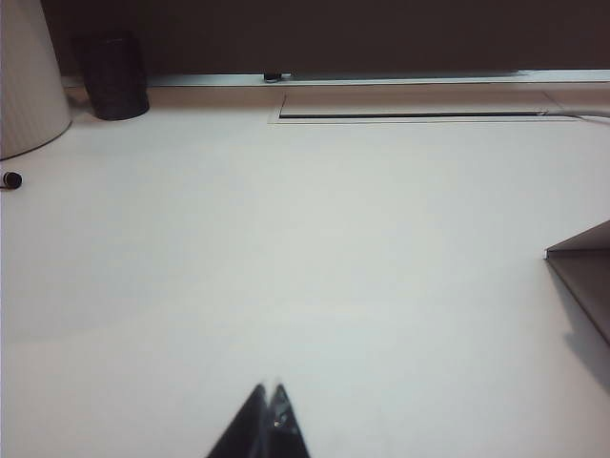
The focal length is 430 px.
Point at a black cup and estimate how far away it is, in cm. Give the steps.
Position in the image: (115, 77)
Edges: (83, 81), (144, 68)
Size in the image = sqrt((144 - 83)^2 + (81 - 68)^2) = 62 px
Real size ≈ 7.9 cm
Depth = focal length * real size / size in the image = 430 * 7.9 / 62 = 54.8 cm
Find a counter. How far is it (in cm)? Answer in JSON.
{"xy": [286, 248], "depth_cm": 34.0}
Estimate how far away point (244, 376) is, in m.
0.24
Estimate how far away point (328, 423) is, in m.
0.22
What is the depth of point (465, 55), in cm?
64.8
